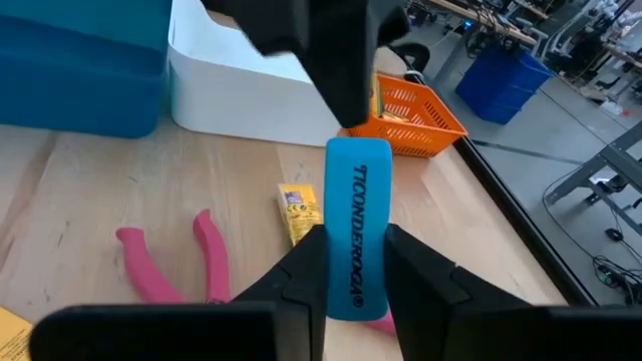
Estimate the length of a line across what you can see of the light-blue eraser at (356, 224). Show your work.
Physical size ≈ 5.9 cm
Edge pixels: (353, 321), (359, 138)
Apparent size = √((359 - 353)² + (321 - 138)²) = 183 px
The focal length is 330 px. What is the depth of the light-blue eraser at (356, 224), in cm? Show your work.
Distance from the camera = focal length × physical size / apparent size = 330 × 5.9 / 183 = 10.6 cm
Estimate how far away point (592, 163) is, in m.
2.22
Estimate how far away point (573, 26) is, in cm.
466.1
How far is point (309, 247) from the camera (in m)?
0.09
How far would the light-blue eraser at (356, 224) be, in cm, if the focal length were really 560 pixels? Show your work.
Distance from the camera = focal length × physical size / apparent size = 560 × 5.9 / 183 = 18.1 cm
